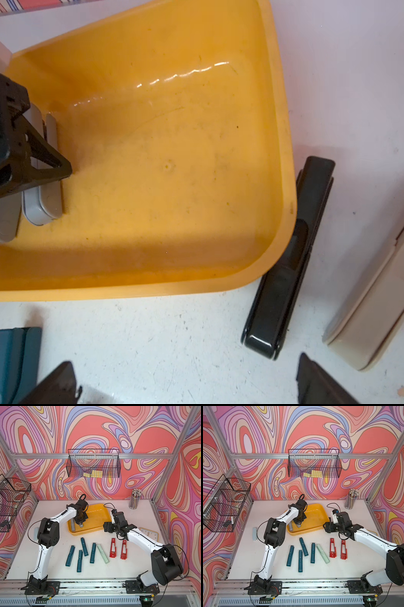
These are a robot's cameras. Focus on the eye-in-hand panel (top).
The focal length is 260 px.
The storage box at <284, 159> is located 0.13 metres from the end effector's fingertips.
